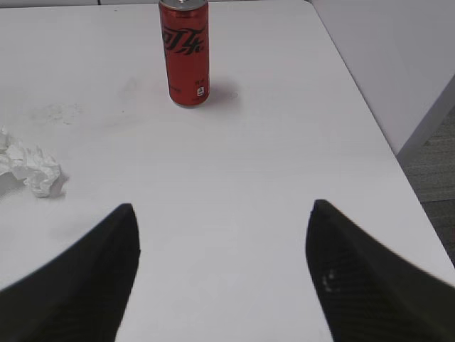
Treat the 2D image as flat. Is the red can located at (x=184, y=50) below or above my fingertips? In the 2D image, the red can located at (x=184, y=50) is above the fingertips.
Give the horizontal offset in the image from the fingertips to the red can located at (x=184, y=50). 0.042 meters to the left, more or less.
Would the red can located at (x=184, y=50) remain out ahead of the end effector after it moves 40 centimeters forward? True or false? false
